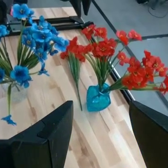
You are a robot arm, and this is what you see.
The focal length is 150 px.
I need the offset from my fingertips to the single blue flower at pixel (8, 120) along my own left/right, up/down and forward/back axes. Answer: Left by 17.3 centimeters, down by 11.8 centimeters and forward by 15.6 centimeters
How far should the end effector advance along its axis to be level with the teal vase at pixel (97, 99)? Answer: 33.6 centimeters
